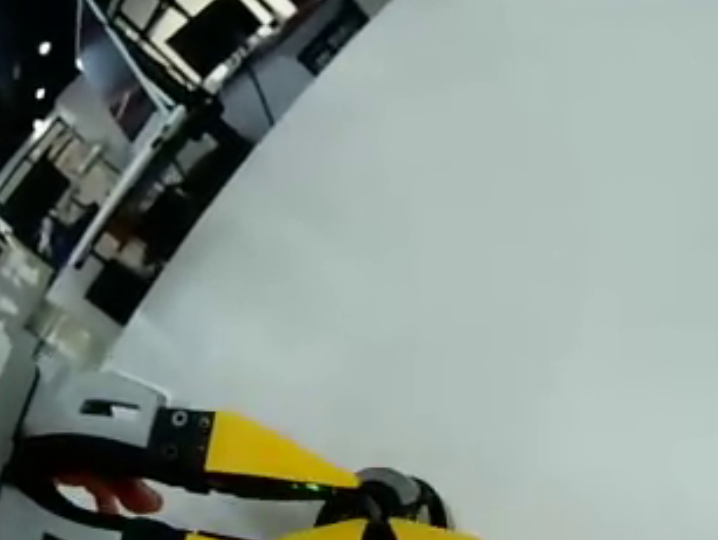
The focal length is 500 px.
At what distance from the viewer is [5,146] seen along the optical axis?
11.768ft

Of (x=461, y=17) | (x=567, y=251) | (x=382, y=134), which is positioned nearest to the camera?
(x=567, y=251)

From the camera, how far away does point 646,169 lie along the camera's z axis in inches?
6.68

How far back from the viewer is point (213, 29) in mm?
2183

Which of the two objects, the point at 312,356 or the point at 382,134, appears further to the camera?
the point at 382,134

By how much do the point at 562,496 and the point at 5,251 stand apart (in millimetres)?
4684

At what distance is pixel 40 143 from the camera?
12.364 feet

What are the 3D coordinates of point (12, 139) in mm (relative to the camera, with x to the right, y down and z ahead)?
(-3189, -1209, 3617)

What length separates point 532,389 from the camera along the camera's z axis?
0.147 metres

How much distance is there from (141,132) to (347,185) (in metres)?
0.541

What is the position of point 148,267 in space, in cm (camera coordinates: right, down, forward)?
(-146.2, -1.9, 321.6)

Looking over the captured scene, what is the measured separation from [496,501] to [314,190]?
305mm

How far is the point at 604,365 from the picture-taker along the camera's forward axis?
5.30 inches

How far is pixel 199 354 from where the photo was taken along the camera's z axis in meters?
0.342

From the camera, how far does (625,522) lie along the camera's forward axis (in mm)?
100

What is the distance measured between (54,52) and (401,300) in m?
4.542

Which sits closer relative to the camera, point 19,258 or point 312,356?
point 312,356

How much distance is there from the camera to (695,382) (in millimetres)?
110

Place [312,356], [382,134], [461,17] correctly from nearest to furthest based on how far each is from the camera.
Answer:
1. [312,356]
2. [382,134]
3. [461,17]

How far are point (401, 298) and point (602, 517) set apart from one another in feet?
0.451

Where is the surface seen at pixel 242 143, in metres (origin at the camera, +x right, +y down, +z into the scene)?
(-0.191, -0.206, 0.773)

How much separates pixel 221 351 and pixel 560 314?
0.758 feet

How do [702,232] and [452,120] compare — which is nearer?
[702,232]
